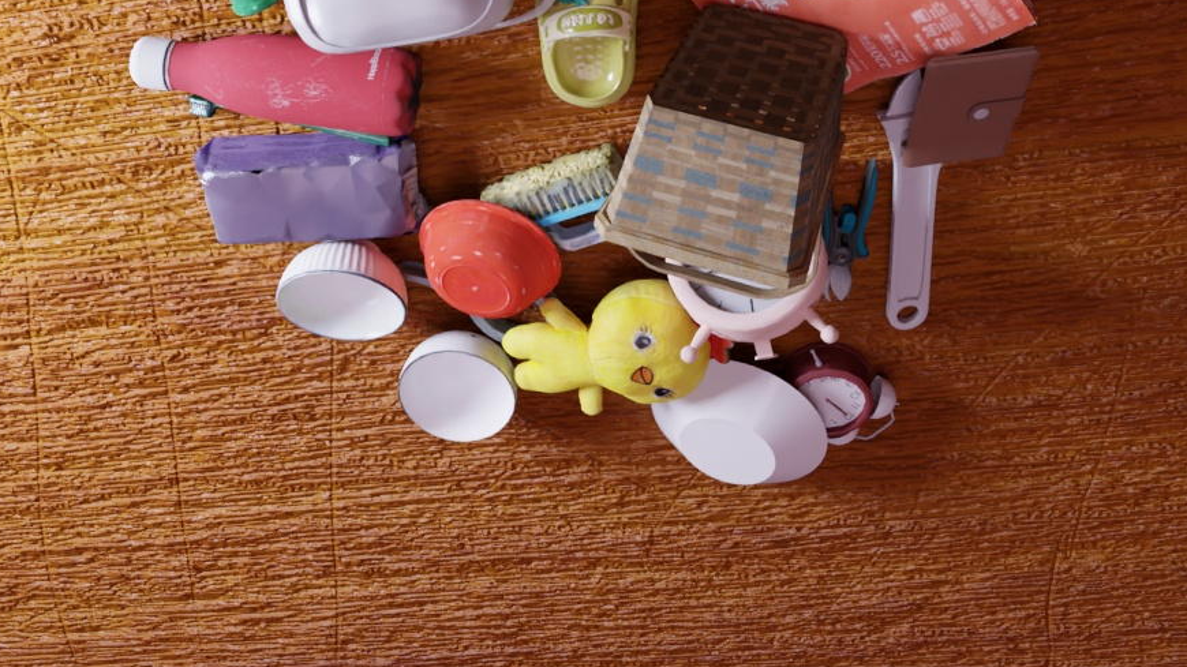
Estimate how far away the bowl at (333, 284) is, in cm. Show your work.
Edges: (276, 290), (407, 290)
True span: about 12.0 cm
Apparent span = 407 - 276 = 131 px
Focal length: about 1250 px
Depth = focal length * true span / apparent span = 1250 * 12.0 / 131 = 114.5 cm
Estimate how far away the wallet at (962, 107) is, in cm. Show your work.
Edges: (903, 164), (1037, 51)
True span: about 13.7 cm
Apparent span = sqrt((1037 - 903)^2 + (164 - 51)^2) = 175 px
Depth = focal length * true span / apparent span = 1250 * 13.7 / 175 = 97.9 cm
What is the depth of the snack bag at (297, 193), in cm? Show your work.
Edges: (203, 192), (418, 181)
True span: about 19.0 cm
Apparent span = sqrt((418 - 203)^2 + (192 - 181)^2) = 215 px
Depth = focal length * true span / apparent span = 1250 * 19.0 / 215 = 110.5 cm
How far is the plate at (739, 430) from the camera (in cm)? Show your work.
Edges: (656, 422), (823, 422)
True span: about 15.9 cm
Apparent span = 823 - 656 = 167 px
Depth = focal length * true span / apparent span = 1250 * 15.9 / 167 = 119.0 cm
